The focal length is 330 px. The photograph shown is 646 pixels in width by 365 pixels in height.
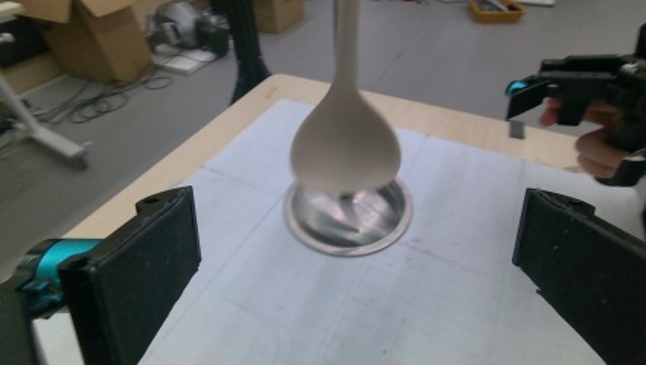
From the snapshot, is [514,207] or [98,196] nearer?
[514,207]

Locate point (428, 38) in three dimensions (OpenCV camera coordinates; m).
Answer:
(0.759, -1.009, 2.319)

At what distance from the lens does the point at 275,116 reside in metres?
0.527

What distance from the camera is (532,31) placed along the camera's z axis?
2336 mm

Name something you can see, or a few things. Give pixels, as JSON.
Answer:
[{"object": "spoon bowl", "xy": [346, 149]}]

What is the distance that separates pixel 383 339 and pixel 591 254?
0.238 meters

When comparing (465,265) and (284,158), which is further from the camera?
(284,158)

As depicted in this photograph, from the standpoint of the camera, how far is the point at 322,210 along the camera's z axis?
374 mm

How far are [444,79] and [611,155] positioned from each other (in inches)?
68.10

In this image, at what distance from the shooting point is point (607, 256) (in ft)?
0.214

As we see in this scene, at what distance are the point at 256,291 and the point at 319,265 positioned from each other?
0.065 metres

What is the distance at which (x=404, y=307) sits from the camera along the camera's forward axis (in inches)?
11.62

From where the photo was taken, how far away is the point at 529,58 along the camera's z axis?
6.613 ft

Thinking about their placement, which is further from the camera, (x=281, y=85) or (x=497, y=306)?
(x=281, y=85)

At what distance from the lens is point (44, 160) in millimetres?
1482

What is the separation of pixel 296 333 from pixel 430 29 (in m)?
2.644

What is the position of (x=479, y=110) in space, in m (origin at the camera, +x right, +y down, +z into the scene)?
(0.778, -0.352, 1.620)

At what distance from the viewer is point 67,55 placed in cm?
193.0
